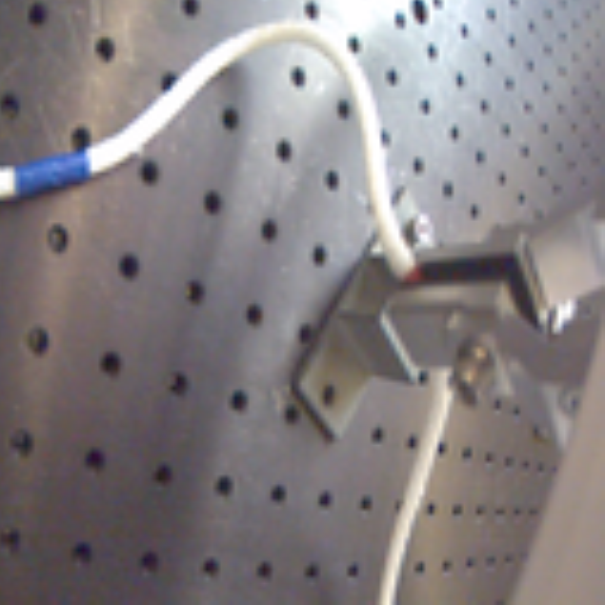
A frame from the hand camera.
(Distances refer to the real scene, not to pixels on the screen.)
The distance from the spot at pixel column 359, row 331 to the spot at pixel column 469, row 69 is 0.14 m.
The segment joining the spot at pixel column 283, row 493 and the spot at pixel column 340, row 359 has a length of 0.05 m.
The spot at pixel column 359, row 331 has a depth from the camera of 0.20 m.
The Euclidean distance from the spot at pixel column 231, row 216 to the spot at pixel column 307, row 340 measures 0.05 m.
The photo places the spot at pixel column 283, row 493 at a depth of 0.20 m.
